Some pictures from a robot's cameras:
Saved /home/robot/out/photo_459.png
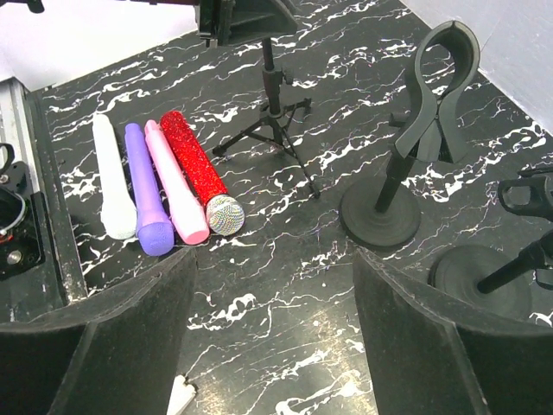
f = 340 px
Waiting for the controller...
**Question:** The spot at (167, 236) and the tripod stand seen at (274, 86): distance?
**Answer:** Around 23.4 cm, point to point.

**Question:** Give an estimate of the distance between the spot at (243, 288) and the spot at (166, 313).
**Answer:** Best guess: 34.1 cm.

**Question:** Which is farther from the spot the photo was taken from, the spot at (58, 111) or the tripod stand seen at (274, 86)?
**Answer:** Farther: the spot at (58, 111)

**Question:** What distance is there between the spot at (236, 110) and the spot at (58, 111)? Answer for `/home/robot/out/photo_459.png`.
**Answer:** Around 33.1 cm.

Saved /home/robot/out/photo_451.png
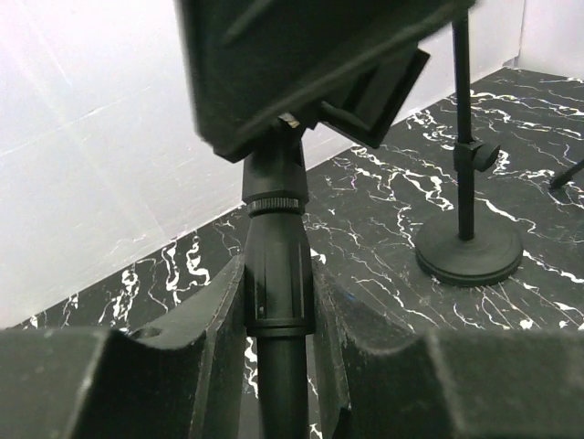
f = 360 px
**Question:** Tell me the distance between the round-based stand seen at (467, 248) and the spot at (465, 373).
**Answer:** They're about 41.5 cm apart.

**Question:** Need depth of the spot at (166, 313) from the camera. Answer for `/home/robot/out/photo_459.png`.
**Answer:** Looks like 10.9 cm.

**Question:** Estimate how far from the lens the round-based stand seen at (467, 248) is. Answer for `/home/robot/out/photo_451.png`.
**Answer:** About 40.1 cm.

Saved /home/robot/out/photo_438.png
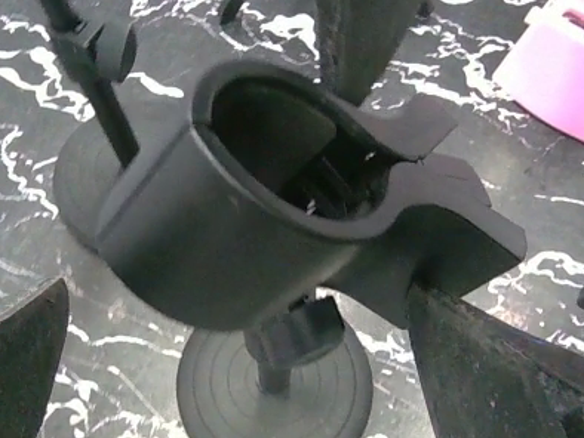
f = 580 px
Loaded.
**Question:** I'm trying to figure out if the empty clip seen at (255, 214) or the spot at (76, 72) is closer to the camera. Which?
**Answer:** It looks like the empty clip seen at (255, 214) is nearer.

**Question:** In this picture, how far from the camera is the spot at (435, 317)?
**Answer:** Maybe 13.1 cm.

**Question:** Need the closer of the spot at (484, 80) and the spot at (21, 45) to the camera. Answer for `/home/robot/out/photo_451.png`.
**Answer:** Should be the spot at (21, 45).

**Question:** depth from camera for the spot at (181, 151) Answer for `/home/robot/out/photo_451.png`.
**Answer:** I'd estimate 54.9 cm.

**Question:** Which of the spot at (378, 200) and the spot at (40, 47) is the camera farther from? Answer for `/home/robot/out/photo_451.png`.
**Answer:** The spot at (378, 200) is more distant.

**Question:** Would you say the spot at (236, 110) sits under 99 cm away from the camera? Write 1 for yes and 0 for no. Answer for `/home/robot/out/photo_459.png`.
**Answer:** 1

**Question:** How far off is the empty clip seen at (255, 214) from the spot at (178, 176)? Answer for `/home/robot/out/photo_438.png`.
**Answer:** Straight line: 1.5 cm.

